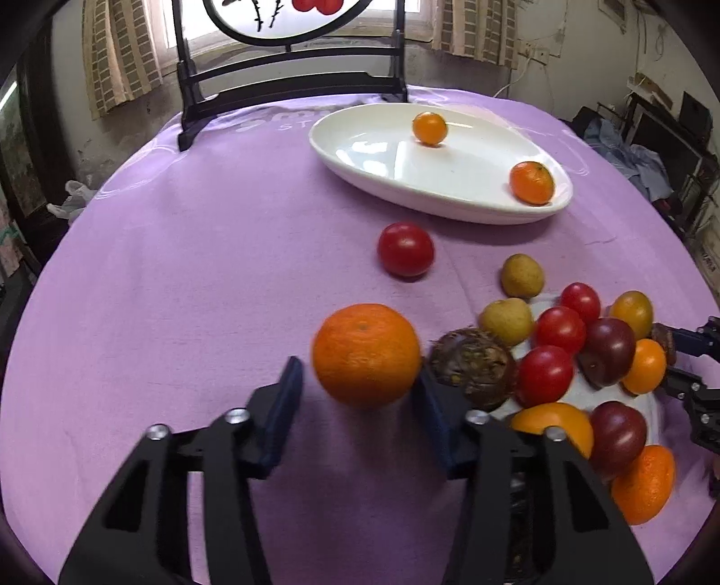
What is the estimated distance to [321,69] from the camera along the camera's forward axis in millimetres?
748

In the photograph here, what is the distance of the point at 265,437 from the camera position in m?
0.07

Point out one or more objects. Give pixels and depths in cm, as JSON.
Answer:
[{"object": "mandarin orange", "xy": [367, 353], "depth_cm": 9.2}, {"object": "black framed stand", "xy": [289, 88], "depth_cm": 33.9}, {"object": "white oval plate", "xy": [360, 149], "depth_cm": 24.9}, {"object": "purple cloth", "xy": [179, 269], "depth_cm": 15.9}, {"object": "lone red tomato", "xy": [405, 250], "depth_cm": 14.2}]

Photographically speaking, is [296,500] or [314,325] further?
[314,325]

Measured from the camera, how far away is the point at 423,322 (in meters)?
0.14

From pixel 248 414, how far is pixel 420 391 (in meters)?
0.06

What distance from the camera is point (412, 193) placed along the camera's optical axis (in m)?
0.15

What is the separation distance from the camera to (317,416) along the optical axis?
11.1 centimetres

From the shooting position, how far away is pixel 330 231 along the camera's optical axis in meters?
0.18

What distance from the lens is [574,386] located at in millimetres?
113

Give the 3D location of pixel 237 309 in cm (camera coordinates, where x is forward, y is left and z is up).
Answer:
(14.2, 6.5, -0.7)

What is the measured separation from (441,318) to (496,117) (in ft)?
1.38

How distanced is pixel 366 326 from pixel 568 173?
37.3cm

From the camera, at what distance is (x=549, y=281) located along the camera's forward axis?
157mm

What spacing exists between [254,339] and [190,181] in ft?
0.68

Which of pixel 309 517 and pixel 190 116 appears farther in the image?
pixel 190 116

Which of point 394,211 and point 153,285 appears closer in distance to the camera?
point 153,285

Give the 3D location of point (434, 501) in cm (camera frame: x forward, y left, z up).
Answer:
(8.8, -3.2, -8.4)
